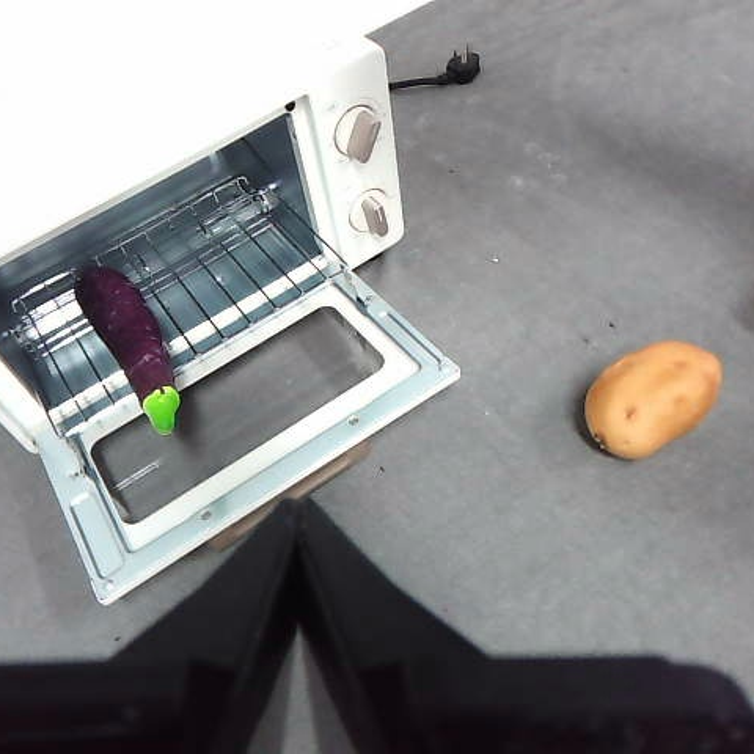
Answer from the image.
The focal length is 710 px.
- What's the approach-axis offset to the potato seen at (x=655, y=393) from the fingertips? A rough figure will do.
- 12in
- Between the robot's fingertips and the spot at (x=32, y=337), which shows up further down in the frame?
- The robot's fingertips
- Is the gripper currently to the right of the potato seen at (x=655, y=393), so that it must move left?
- No
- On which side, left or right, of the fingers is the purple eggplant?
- Left
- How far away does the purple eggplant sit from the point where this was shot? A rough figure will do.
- 21in
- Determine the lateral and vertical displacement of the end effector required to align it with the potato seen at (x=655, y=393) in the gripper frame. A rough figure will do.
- Right by 9in; down by 4in
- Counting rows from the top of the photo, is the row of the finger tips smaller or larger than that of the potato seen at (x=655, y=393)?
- Larger
